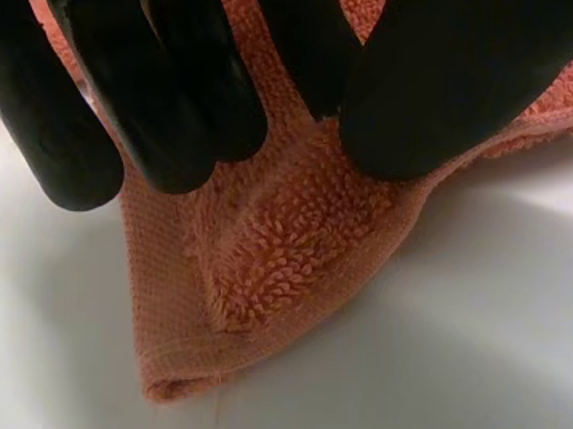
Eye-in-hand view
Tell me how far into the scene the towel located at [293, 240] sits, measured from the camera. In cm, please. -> About 11.6 centimetres
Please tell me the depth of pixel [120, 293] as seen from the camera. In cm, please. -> About 13.7 centimetres
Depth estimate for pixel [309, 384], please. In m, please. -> About 0.109 metres
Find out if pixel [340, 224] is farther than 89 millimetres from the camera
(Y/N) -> Y
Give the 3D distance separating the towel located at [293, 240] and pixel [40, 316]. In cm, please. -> About 6.4 centimetres
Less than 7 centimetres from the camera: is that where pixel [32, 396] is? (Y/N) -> N
